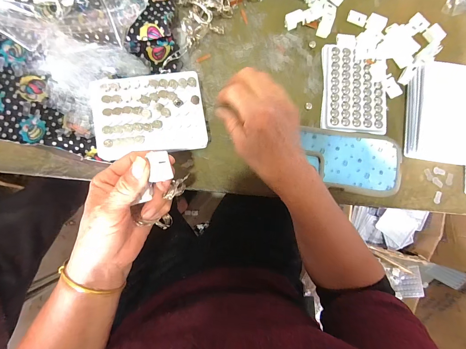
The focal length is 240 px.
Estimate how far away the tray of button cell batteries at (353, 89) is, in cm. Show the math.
Opposite edges: (351, 46), (351, 131)
Real span ~ 12.3 cm
Span in the image = 131 - 46 = 85 px
Distance from the camera = focal length * real span / span in the image = 240 * 12.3 / 85 = 34.7 cm
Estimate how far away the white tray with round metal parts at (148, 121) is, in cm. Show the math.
Opposite edges: (92, 122), (202, 106)
Real span ~ 13.7 cm
Span in the image = sqrt((202 - 92)**2 + (122 - 106)**2) = 111 px
Distance from the camera = focal length * real span / span in the image = 240 * 13.7 / 111 = 29.6 cm
